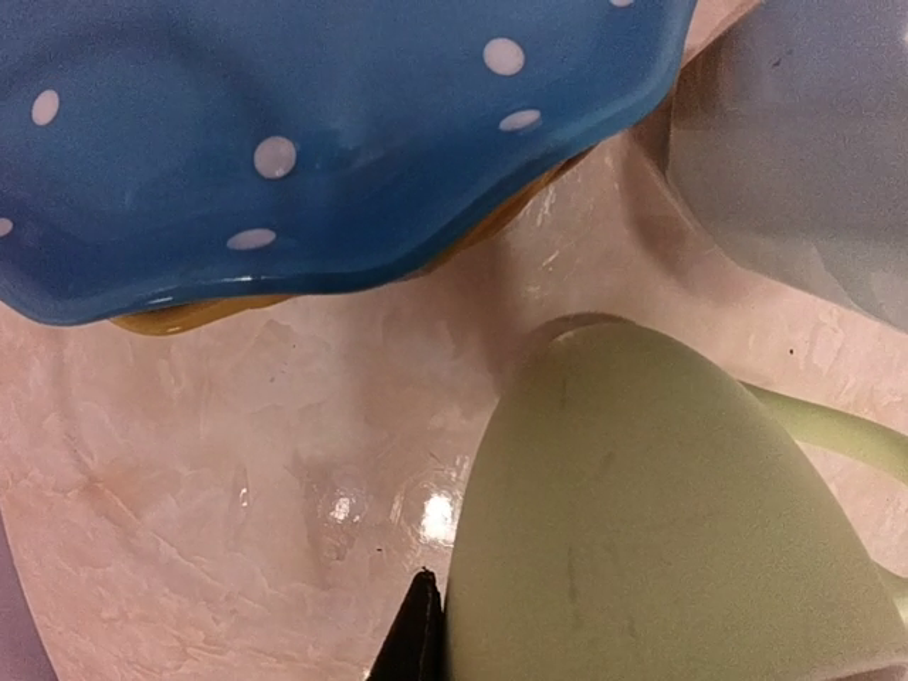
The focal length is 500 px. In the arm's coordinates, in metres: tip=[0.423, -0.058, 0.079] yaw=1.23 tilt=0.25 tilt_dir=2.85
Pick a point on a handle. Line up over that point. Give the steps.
Handle: pixel (830, 429)
Where the gripper would land: (462, 452)
Gap right in the image ≈ 0.146 m
Gap up in the image ≈ -0.001 m
Image right, in the arm's axes = (cos(yaw), sin(yaw)) = (cos(1.23), sin(1.23)) = (0.334, 0.942)
Image up, in the arm's axes = (-sin(yaw), cos(yaw)) = (-0.942, 0.334)
Move = gap right × image right + gap up × image up = 0.146 × (0.334, 0.942) + (-0.001) × (-0.942, 0.334) = (0.050, 0.137) m
Goal = tip + move = (0.423, -0.058) + (0.050, 0.137) = (0.473, 0.079) m
Length of the move = √(0.050² + 0.137²) = 0.146 m
Lined up already (within 0.02 m)? 0.146 ≥ 0.02, so no
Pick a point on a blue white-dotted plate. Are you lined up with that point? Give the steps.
Blue white-dotted plate: pixel (200, 149)
Where the gripper would land: (462, 452)
Gap right in the image ≈ -0.042 m
Gap up in the image ≈ 0.087 m
Image right, in the arm's axes = (cos(yaw), sin(yaw)) = (cos(1.23), sin(1.23)) = (0.334, 0.942)
Image up, in the arm's axes = (-sin(yaw), cos(yaw)) = (-0.942, 0.334)
Move = gap right × image right + gap up × image up = -0.042 × (0.334, 0.942) + 0.087 × (-0.942, 0.334) = (-0.096, -0.011) m
Goal = tip + move = (0.423, -0.058) + (-0.096, -0.011) = (0.327, -0.069) m
Length of the move = √((-0.096)² + (-0.011)²) = 0.097 m
Lined up (within 0.02 m)? 0.097 ≥ 0.02, so no
